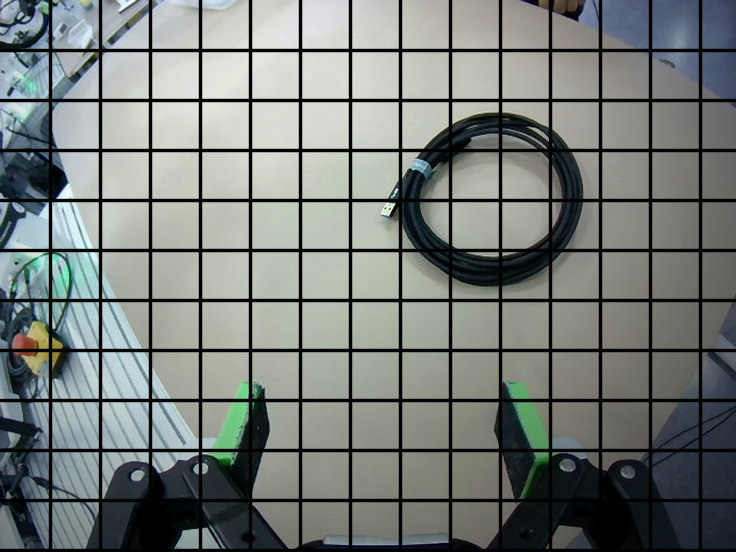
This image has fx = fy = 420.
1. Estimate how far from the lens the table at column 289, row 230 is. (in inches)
14.8 inches.
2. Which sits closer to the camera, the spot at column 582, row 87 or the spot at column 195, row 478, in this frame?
The spot at column 195, row 478.
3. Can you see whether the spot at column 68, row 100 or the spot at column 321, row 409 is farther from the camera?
The spot at column 68, row 100.
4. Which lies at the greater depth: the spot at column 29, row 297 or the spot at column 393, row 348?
The spot at column 29, row 297.
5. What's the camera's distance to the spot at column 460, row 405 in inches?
11.0 inches.
